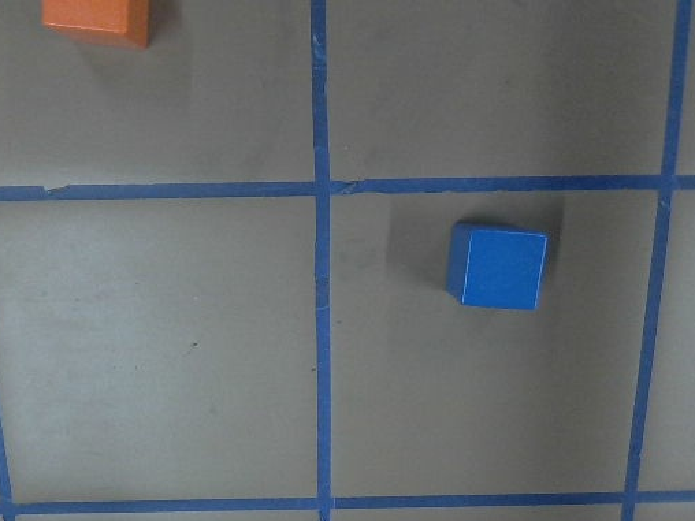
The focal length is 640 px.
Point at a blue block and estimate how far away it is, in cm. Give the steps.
Pixel: (497, 260)
Edge pixels: (448, 262), (541, 272)
Apparent size = sqrt((541 - 448)**2 + (272 - 262)**2) = 94 px
Actual size ~ 6.1 cm
Distance = focal length * actual size / apparent size = 640 * 6.1 / 94 = 41.5 cm
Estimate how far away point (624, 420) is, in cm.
48.0
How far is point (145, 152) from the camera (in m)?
0.432
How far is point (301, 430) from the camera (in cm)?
48.0
